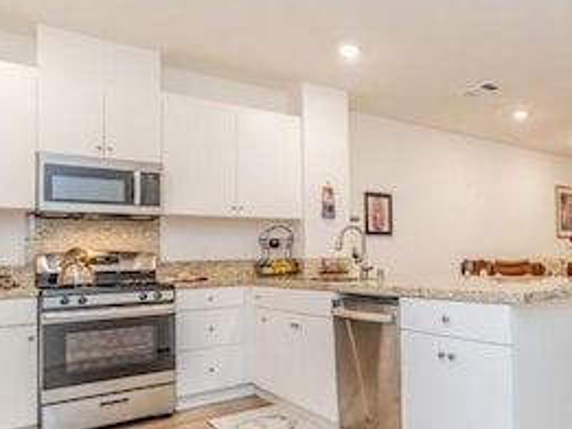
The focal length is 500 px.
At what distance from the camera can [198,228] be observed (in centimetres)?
447

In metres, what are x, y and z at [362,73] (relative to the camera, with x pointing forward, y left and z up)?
(4.19, -0.70, 1.18)

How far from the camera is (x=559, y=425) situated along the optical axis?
1821mm

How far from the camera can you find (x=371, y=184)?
5.35 m

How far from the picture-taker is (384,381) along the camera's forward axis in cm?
244

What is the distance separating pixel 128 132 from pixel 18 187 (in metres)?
0.73

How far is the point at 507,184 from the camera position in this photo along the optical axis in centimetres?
641

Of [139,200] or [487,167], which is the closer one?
[139,200]

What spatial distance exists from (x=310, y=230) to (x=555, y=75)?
2520 mm

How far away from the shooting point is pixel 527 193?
6.60 meters

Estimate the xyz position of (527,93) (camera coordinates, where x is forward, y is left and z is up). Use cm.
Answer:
(437, -231, 116)

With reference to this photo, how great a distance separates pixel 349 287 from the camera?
8.79 feet

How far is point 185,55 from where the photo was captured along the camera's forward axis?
4.15 m

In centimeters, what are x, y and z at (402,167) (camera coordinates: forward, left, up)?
(556, -138, 53)

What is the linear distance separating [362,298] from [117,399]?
1.81 m

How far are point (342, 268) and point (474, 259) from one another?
2674mm

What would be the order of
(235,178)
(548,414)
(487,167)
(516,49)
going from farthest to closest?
(487,167) → (235,178) → (516,49) → (548,414)

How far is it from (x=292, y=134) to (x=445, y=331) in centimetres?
277

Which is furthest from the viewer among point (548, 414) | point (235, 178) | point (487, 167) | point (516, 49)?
point (487, 167)

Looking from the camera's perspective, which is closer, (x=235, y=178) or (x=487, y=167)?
(x=235, y=178)

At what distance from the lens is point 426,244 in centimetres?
566

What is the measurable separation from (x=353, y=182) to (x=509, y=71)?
1971 mm
